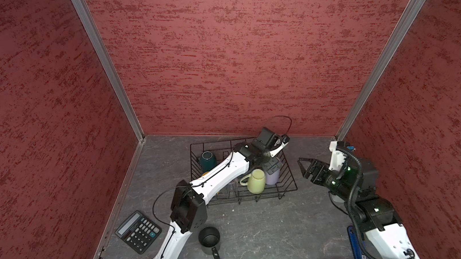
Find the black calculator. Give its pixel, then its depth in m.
(139, 232), 0.853 m
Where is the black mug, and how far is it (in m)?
(209, 237), 0.852 m
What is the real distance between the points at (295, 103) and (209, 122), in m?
0.478
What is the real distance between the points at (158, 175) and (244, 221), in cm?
48.9
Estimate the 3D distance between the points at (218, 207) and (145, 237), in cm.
32.5
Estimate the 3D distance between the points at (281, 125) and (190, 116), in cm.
52.1
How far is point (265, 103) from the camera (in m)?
1.091
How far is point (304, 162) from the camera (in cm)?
112.9
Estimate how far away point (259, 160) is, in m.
0.658
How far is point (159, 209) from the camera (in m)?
0.940
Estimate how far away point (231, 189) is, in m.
0.933
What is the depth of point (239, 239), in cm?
86.1
